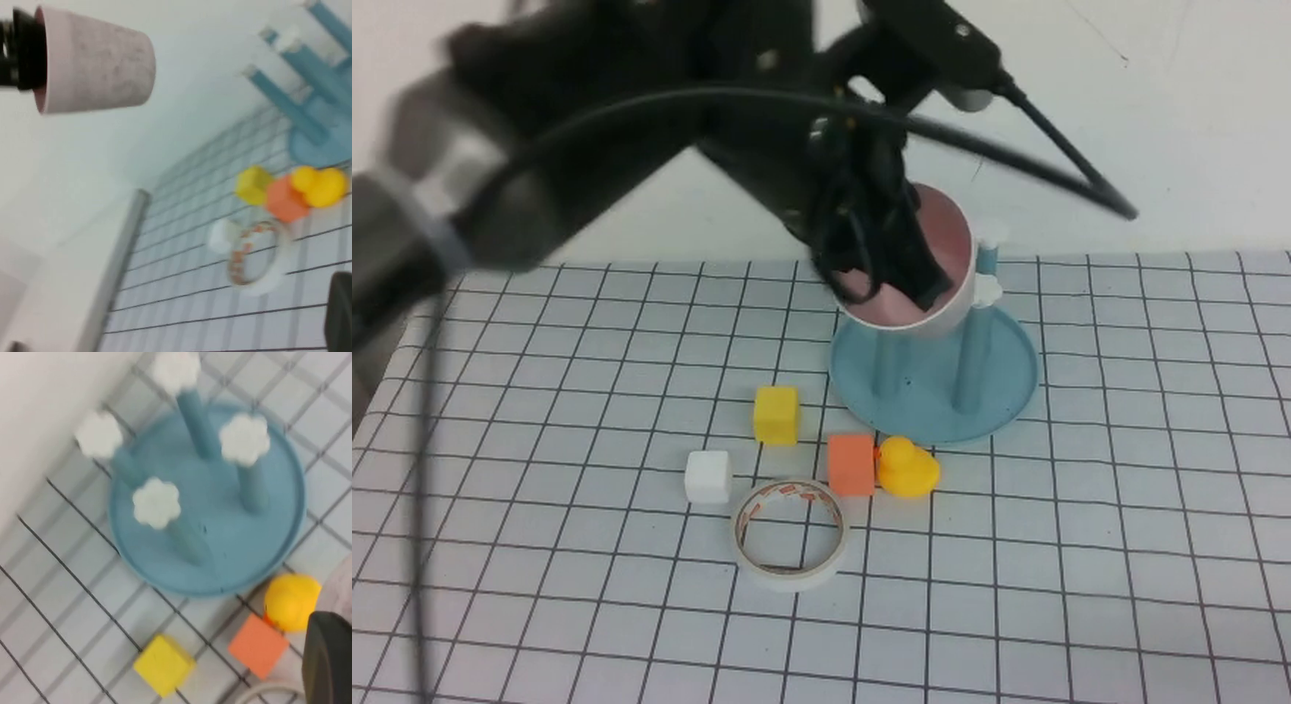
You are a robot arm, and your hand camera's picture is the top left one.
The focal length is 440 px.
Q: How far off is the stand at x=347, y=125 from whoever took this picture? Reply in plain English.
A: Depth: 445 mm.
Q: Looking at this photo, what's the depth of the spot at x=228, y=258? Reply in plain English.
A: The camera is 467 mm from the spot at x=228, y=258.
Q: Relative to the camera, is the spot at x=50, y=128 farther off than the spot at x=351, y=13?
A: yes
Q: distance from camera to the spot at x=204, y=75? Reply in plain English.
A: Close to 624 mm.
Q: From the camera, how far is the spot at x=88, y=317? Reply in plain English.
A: Roughly 694 mm from the viewpoint.
